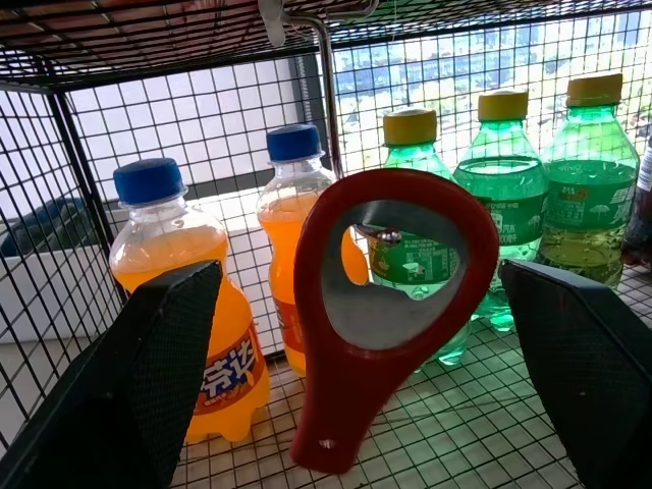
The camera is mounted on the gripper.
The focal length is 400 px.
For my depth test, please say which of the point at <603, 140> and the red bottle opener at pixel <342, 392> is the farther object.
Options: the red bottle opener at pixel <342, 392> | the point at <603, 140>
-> the point at <603, 140>
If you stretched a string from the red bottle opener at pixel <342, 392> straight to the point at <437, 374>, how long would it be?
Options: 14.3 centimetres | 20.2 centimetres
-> 20.2 centimetres
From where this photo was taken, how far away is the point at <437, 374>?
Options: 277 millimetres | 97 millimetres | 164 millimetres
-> 277 millimetres
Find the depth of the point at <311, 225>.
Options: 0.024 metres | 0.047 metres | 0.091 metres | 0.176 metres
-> 0.091 metres
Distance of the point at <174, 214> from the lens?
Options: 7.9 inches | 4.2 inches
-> 7.9 inches
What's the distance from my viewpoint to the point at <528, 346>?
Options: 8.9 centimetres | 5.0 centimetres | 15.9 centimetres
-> 8.9 centimetres
